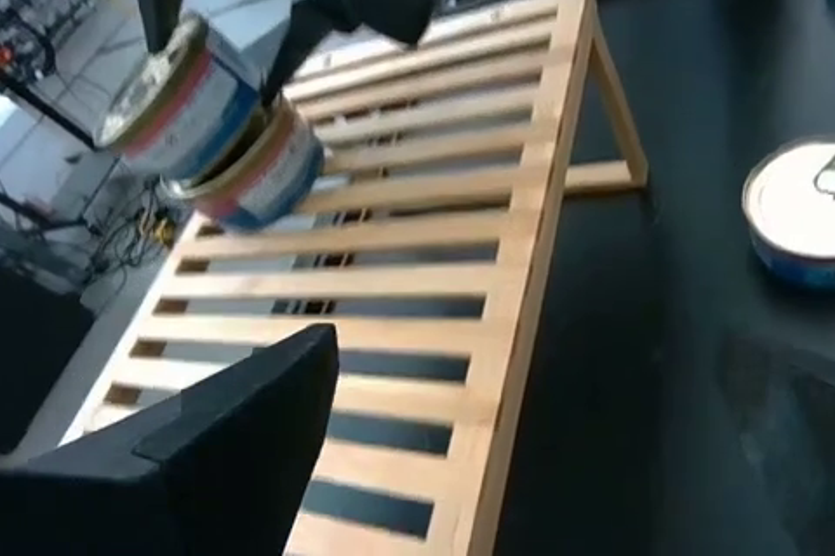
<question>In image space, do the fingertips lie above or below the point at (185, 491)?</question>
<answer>Above.</answer>
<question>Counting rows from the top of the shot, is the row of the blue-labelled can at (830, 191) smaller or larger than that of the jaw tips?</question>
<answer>Smaller.</answer>
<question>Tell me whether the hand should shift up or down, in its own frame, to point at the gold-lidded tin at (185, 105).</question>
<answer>Up.</answer>
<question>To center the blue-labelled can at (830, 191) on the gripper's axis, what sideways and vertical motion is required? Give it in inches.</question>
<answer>Right by 7.7 inches / down by 1.0 inches.</answer>
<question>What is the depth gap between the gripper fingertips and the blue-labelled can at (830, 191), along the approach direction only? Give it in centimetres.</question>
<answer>22.2 centimetres.</answer>
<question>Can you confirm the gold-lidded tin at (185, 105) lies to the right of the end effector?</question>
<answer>No.</answer>
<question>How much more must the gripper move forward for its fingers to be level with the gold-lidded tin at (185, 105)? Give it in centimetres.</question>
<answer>17.6 centimetres.</answer>
